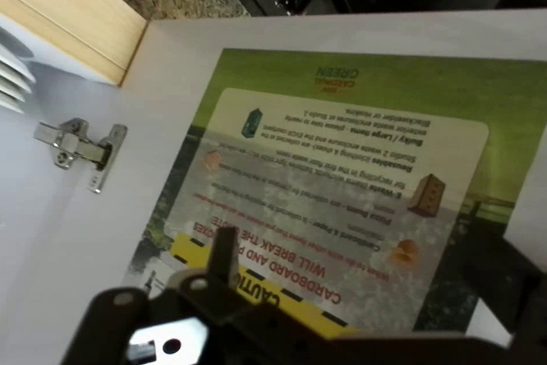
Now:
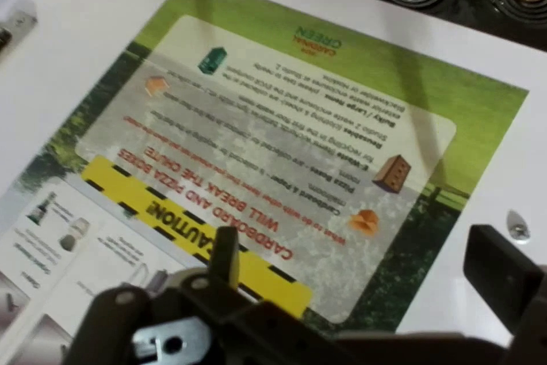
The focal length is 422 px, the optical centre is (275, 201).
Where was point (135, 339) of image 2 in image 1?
on the gripper
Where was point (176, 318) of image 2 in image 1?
on the gripper
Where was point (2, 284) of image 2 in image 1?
hidden
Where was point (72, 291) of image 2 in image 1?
hidden
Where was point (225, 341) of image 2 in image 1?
on the gripper
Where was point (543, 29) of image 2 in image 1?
out of view
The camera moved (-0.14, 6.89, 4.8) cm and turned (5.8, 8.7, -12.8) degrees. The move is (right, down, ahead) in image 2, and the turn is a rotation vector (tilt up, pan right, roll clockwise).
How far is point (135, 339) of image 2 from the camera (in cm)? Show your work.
Same point in image 1: it moves with the camera, so can't triangulate
Depth ≈ 9.9 cm
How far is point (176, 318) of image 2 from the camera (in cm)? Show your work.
Same point in image 1: it moves with the camera, so can't triangulate
Depth ≈ 11.1 cm
